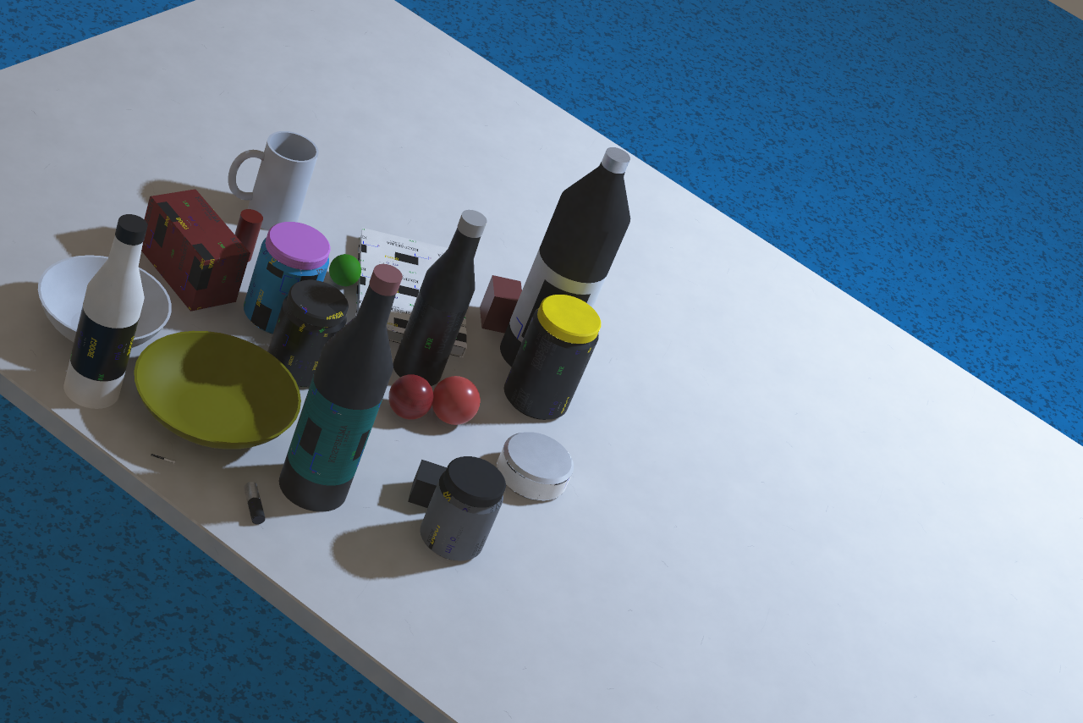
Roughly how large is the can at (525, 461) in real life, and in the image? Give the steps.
Real size ≈ 8.3 cm
Edges: (502, 451), (568, 481)
Apparent size = √((568 − 502)² + (481 − 451)²) = 72 px
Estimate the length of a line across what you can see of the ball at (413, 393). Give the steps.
Real size ≈ 5.1 cm
Edges: (395, 412), (427, 380)
Apparent size = √((427 − 395)² + (412 − 380)²) = 45 px
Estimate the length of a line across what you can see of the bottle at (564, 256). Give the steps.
Real size ≈ 8.5 cm
Edges: (540, 247), (607, 274)
Apparent size = √((607 − 540)² + (274 − 247)²) = 72 px
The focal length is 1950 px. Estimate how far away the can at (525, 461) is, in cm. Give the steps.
Depth = focal length × real size / apparent size = 1950 × 8.3 / 72 = 224.8 cm
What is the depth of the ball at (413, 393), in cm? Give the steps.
Depth = focal length × real size / apparent size = 1950 × 5.1 / 45 = 221.0 cm
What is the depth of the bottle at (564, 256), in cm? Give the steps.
Depth = focal length × real size / apparent size = 1950 × 8.5 / 72 = 230.2 cm
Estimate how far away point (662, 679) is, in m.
2.073
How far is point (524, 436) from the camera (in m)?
2.253
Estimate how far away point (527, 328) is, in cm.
236.8
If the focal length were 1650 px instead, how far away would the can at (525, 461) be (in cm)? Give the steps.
Depth = focal length × real size / apparent size = 1650 × 8.3 / 72 = 190.2 cm
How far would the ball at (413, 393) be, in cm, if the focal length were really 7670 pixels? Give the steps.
Depth = focal length × real size / apparent size = 7670 × 5.1 / 45 = 869.3 cm
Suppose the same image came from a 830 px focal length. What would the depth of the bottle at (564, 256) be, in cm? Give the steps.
Depth = focal length × real size / apparent size = 830 × 8.5 / 72 = 98.0 cm
